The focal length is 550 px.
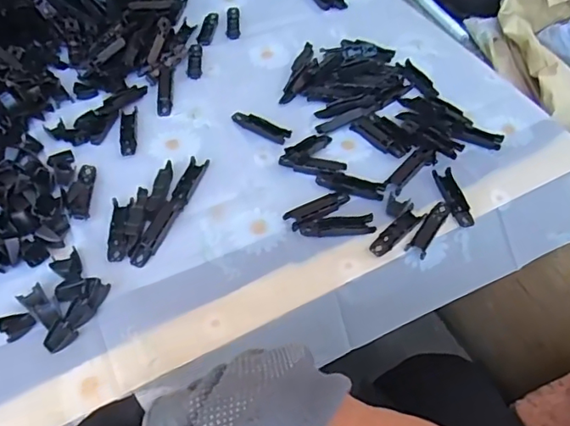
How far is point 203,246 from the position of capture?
47.6 centimetres

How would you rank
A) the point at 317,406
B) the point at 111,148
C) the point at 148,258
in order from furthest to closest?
the point at 111,148, the point at 148,258, the point at 317,406

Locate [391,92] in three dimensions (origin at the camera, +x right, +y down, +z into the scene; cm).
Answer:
(11.7, -13.2, 59.6)

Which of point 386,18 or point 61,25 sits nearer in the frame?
point 61,25

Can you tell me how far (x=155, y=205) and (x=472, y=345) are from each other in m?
0.671

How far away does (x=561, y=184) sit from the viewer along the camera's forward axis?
0.532m

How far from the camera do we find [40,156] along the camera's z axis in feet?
1.729

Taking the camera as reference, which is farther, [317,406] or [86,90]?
[86,90]

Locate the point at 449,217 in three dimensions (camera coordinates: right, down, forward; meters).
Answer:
(0.151, 0.004, 0.496)

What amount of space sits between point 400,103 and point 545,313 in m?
0.401

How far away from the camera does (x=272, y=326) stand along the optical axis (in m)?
0.433

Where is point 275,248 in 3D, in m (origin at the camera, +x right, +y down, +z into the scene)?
(-0.008, 0.031, 0.474)

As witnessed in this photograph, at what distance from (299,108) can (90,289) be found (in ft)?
0.927

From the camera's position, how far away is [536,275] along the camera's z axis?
0.762m

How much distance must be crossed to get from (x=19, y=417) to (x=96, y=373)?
5.6cm

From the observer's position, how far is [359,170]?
0.525 meters

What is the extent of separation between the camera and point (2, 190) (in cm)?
48.5

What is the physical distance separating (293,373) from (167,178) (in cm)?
26.6

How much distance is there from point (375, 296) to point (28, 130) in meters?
0.374

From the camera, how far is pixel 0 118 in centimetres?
55.2

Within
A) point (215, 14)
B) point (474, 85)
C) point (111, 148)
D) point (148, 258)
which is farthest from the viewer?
point (215, 14)

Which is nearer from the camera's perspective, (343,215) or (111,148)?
(343,215)

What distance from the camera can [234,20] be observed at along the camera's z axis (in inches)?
26.66
